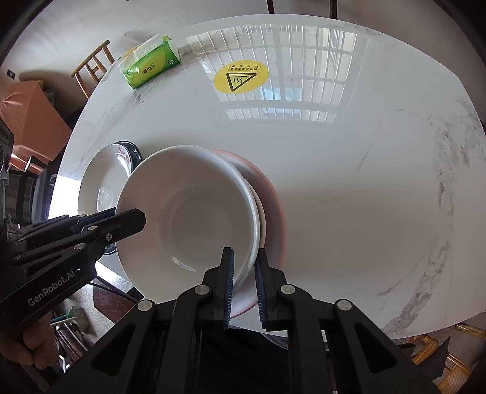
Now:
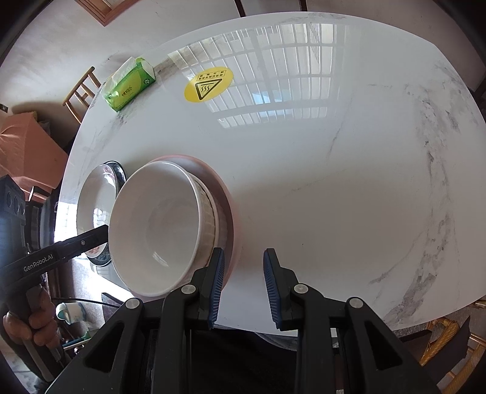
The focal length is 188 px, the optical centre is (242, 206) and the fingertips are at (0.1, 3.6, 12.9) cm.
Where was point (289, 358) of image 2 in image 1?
[285, 358]
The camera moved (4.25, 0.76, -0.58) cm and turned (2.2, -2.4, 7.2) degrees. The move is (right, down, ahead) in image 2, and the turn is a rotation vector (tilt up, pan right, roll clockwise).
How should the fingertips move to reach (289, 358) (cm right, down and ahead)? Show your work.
Match in image 1: (285, 358)
Lens distortion: too large to triangulate
Estimated depth ≈ 20.6 cm
Right of the camera ≈ 7.2 cm
Down from the camera ≈ 22.9 cm
From the fingertips = (right, down, depth) - fingertips = (7.2, 22.9, 20.6) - (0.1, 3.6, 12.9) = (7.1, 19.3, 7.7) cm
If I closed now, would that point be between the fingertips? no
